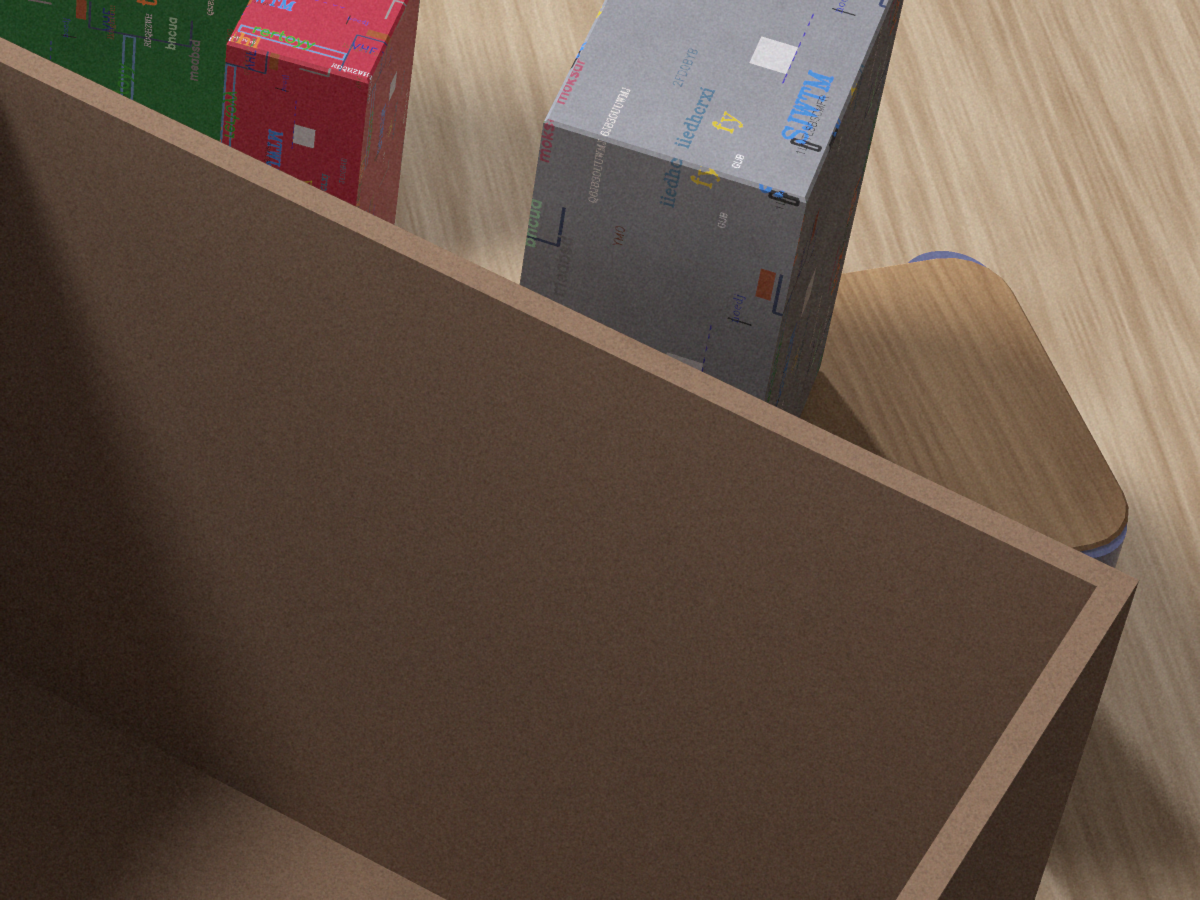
From the camera, how far is point [731, 648]? (in millimetres) Reply in plain English.
Roughly 949 mm.
I want to know how far point [399, 697] is from the camera. (in millimetres) Reply in plain English.
It's roughly 1024 mm from the lens.
What is the distance between point [369, 605] and point [376, 889], measured point to point? (in millimetres) Reply in plain English.
98 mm
